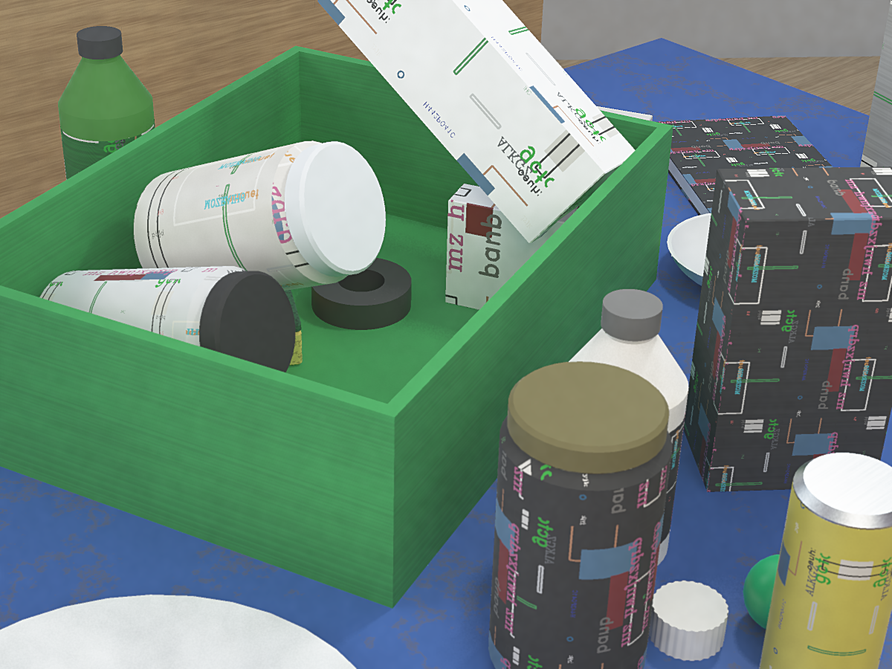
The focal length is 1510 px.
To fit around the jar seen at (267, 215), the fingers should spread 0.07 metres.
In camera coordinates, the cap has a depth of 0.75 metres.
The box seen at (792, 324) has a depth from the camera of 0.82 metres.
